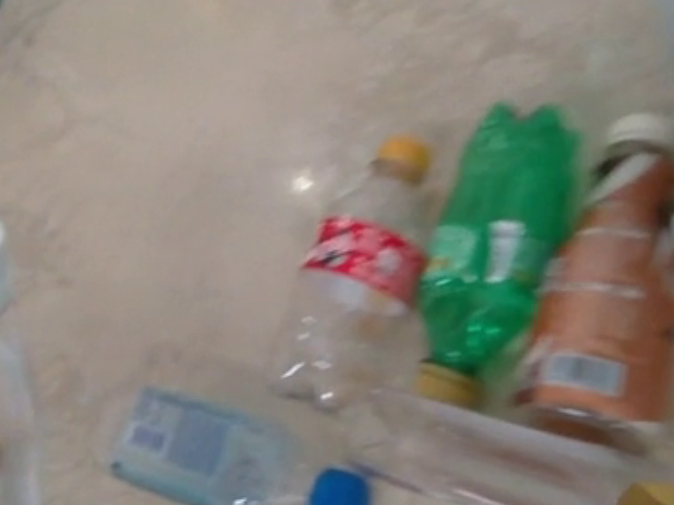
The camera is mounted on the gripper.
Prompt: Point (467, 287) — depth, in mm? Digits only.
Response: 375

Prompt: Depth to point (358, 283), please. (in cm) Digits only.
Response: 37.5

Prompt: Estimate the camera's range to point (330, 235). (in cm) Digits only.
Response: 38.9

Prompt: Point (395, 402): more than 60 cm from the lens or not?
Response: no

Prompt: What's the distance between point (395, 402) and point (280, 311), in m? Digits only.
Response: 0.136

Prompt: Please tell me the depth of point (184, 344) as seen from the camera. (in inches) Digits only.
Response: 18.9

